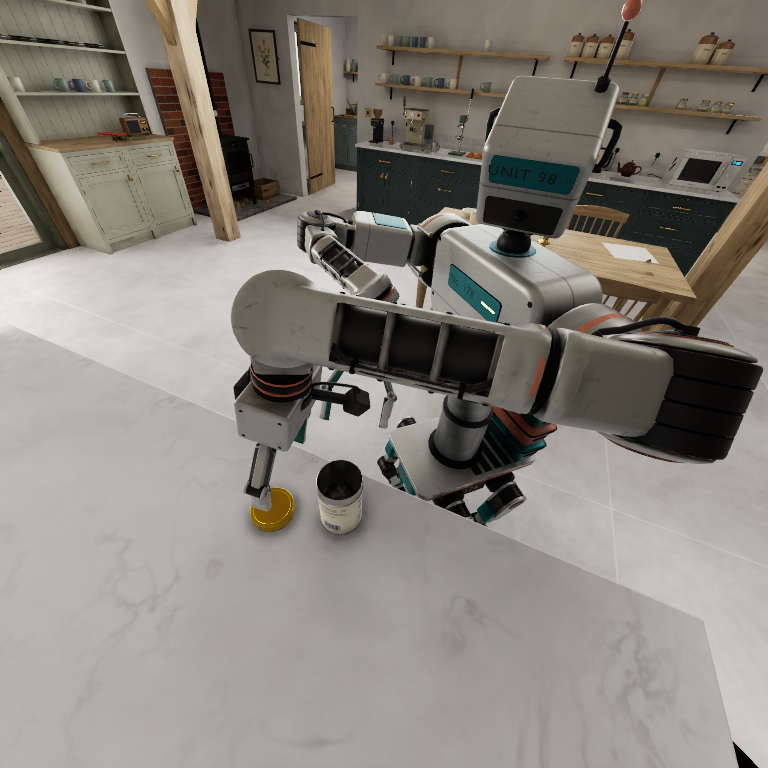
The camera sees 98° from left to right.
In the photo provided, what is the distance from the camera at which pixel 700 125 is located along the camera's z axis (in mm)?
3377

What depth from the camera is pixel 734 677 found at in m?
1.23

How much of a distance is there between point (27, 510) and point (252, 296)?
2.349 ft

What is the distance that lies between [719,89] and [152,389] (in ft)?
17.38

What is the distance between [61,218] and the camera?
3.39 metres

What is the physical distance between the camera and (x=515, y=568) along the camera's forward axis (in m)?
0.59

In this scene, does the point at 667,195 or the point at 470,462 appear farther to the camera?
the point at 667,195

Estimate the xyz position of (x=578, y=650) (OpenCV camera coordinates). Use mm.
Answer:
(298, 409, 511)

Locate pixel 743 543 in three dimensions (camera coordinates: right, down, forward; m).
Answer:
(1.741, 0.772, 1.613)

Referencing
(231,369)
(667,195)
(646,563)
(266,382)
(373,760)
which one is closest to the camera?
(266,382)

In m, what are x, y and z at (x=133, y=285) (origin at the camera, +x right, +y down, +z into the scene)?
(-2.302, -0.905, 3.061)

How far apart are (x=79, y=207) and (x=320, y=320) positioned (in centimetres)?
447.7

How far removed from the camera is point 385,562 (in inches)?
23.07

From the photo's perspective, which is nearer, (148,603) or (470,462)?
(148,603)

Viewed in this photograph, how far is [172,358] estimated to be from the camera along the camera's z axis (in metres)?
2.35

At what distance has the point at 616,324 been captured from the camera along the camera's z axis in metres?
0.54

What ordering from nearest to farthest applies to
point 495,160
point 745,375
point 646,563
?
point 745,375, point 495,160, point 646,563

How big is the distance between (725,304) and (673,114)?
6.665 ft

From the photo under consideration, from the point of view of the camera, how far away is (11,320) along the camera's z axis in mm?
2553

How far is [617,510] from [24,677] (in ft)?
6.91

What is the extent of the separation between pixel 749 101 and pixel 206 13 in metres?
5.99

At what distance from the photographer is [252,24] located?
4.39 metres

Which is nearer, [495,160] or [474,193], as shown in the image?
[495,160]
